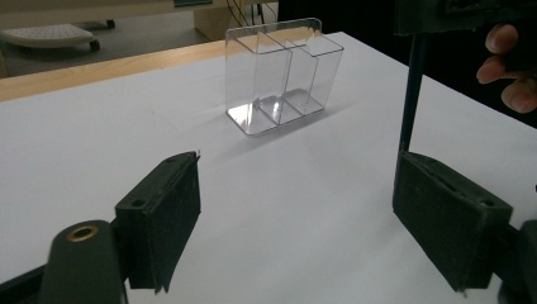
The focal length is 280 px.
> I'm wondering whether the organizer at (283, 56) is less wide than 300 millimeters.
Yes
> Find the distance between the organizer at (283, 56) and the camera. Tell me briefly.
About 265 millimeters.
